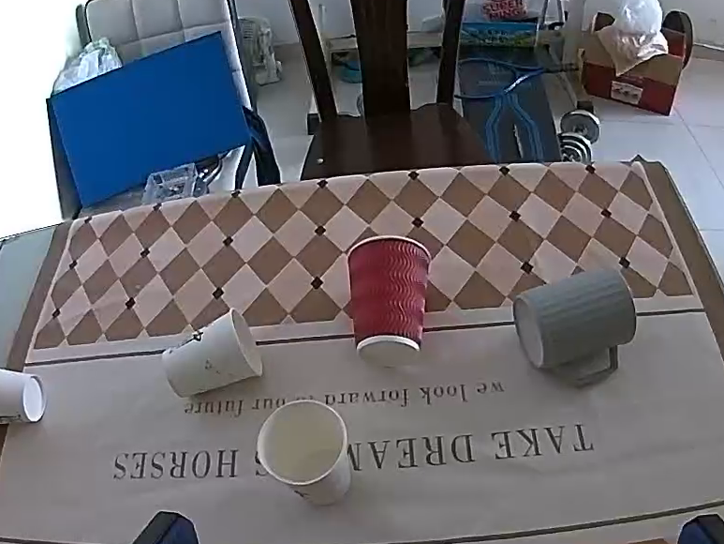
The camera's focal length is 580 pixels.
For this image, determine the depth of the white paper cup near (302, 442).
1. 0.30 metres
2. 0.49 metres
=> 2
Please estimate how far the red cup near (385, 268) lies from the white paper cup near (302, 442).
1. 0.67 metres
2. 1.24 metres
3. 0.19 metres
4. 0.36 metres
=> 3
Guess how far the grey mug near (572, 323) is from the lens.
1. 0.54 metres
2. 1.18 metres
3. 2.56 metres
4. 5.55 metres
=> 1
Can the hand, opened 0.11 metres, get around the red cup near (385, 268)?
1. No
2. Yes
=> 2
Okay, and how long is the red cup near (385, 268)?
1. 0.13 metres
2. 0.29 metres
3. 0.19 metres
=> 1
